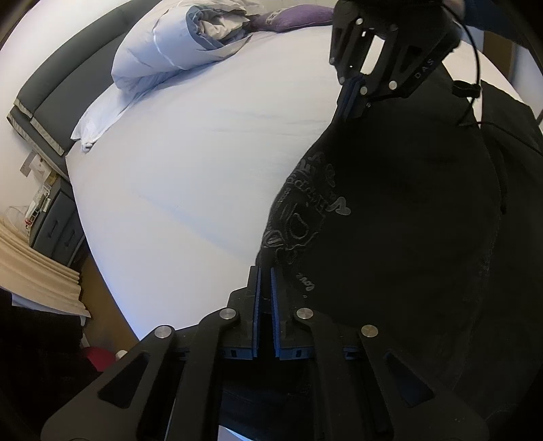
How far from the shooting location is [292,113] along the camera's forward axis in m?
0.294

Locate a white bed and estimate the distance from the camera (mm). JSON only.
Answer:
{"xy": [190, 163], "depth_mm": 297}

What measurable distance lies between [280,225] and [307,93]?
0.298 metres

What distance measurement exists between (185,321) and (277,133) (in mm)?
264

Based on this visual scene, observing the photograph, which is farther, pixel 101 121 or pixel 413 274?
pixel 101 121

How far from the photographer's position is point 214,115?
360 mm

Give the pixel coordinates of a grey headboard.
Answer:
[51,101]

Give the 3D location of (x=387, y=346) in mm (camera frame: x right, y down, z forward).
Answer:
(42, 44, 54)

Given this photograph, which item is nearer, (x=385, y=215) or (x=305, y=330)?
(x=305, y=330)

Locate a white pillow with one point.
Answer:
[98,118]

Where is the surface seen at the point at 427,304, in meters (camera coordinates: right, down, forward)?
(0.138, 0.070, 0.127)

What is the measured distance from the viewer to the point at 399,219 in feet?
0.544

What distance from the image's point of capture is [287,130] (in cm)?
27.5

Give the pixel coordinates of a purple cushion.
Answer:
[291, 17]

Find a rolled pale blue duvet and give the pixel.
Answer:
(169, 51)

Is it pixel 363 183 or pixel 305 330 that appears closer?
pixel 305 330

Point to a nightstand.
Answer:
[57,217]

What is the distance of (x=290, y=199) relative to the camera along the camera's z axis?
0.151 m

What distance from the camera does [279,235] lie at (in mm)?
143

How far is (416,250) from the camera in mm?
151

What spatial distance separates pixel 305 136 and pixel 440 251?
8.40 inches

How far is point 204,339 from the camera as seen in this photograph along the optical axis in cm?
6.3

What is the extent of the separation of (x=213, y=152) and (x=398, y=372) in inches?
12.57
